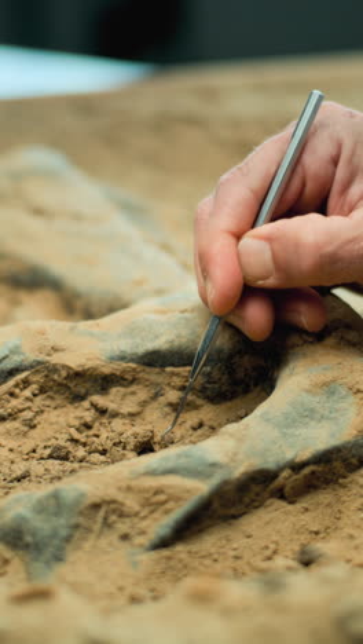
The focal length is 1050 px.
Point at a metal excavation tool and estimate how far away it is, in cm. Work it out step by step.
Location: (259, 222)
Edges: (165, 434), (319, 92)
Size in the image = √((319 - 165)² + (434 - 92)²) = 375 px
True size ≈ 14.5 cm
Distance = focal length × true size / size in the image = 1050 × 14.5 / 375 = 40.6 cm
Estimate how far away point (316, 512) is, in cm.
34.4
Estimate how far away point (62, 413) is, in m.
0.39
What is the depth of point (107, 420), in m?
0.39
